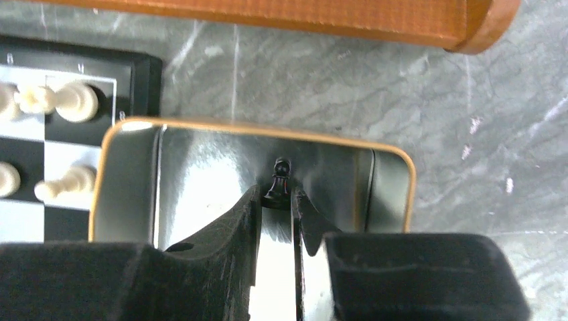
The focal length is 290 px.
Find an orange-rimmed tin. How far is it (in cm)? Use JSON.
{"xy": [127, 167], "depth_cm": 12.3}
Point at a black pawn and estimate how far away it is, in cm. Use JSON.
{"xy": [278, 179], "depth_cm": 15.3}
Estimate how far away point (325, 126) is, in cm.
15.4
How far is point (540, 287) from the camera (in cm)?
16.7
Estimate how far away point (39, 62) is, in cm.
13.2
